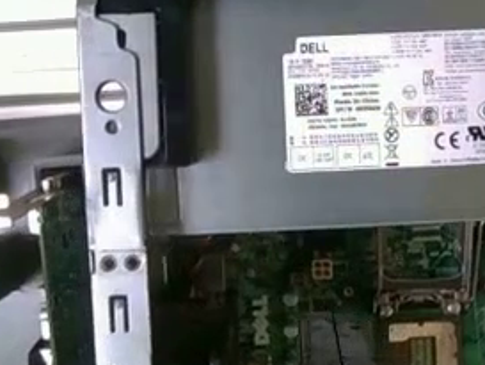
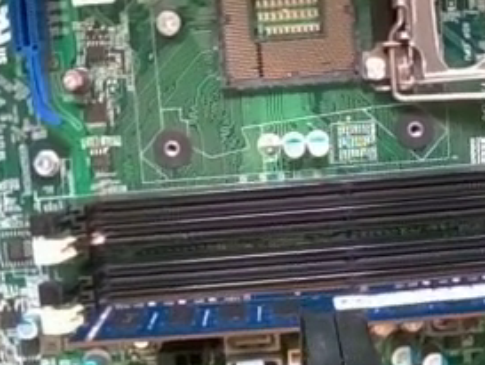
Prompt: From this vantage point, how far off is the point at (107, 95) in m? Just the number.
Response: 0.217

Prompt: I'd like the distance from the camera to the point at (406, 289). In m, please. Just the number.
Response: 0.206

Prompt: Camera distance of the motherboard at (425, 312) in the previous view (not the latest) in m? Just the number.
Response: 0.369

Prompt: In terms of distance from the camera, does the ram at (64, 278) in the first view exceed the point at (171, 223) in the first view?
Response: Yes

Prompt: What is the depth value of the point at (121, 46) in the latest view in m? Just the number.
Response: 0.215

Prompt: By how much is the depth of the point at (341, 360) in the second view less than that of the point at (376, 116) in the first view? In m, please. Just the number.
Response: 0.079

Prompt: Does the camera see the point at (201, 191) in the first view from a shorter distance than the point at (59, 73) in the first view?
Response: Yes

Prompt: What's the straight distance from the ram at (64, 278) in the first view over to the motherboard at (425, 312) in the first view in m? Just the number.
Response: 0.184

